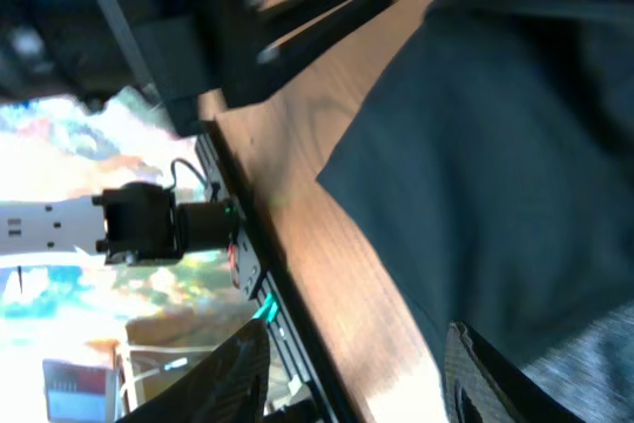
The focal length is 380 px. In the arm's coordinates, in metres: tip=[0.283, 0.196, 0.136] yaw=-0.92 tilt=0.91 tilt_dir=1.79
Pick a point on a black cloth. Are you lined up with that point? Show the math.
Black cloth: pixel (530, 174)
Where the gripper would land, going straight down: (583, 263)
Gap right in the picture: about -0.030 m
Gap up in the picture: about 0.044 m
Picture right, in the arm's axes = (cos(yaw), sin(yaw)) = (cos(-0.92), sin(-0.92)) = (0.606, -0.796)
Picture up, in the arm's axes = (-sin(yaw), cos(yaw)) = (0.796, 0.606)
Move = gap right * picture right + gap up * picture up = -0.030 * (0.606, -0.796) + 0.044 * (0.796, 0.606) = (0.017, 0.051) m
Goal = tip + move = (0.283, 0.196) + (0.017, 0.051) = (0.300, 0.247) m
Length of the move = sqrt(0.017^2 + 0.051^2) = 0.054 m
Lined up (within 0.02 m)? 0.054 >= 0.02, so no
